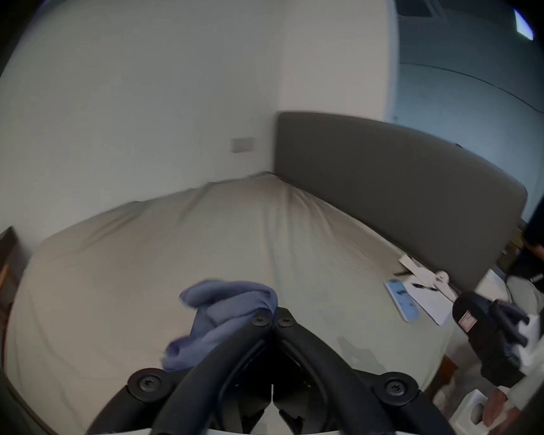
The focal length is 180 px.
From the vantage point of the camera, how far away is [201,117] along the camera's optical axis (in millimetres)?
1004

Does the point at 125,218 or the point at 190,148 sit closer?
the point at 125,218

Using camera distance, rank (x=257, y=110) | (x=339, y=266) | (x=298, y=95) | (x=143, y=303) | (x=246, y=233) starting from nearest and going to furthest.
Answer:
1. (x=143, y=303)
2. (x=339, y=266)
3. (x=246, y=233)
4. (x=298, y=95)
5. (x=257, y=110)

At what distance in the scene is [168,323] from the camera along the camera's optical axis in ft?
1.254

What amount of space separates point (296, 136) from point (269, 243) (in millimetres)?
709

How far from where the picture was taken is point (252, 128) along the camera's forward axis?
1212 mm

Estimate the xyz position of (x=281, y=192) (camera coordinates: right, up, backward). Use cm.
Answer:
(5.9, 15.3, -111.6)

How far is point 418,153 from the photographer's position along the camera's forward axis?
0.497 m

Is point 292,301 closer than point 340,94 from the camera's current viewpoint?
Yes

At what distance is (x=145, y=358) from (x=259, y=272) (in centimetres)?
43.0

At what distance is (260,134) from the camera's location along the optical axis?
1.269 metres

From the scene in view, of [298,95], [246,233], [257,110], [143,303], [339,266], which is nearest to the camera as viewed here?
[143,303]

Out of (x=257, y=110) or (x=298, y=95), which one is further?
(x=257, y=110)

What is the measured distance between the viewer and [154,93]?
0.765 m

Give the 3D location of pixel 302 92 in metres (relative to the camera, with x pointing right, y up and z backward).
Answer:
(0.186, 0.791, -0.966)

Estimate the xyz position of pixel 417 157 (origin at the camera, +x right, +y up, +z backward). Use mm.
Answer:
(531, 233, -507)

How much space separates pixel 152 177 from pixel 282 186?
0.870m

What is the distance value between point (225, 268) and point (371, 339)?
494 millimetres

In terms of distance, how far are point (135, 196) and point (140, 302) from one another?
856mm

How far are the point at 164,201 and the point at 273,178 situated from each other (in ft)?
2.525

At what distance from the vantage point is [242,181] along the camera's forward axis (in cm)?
127.0

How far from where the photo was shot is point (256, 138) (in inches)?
49.78

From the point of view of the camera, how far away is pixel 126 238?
0.674 meters
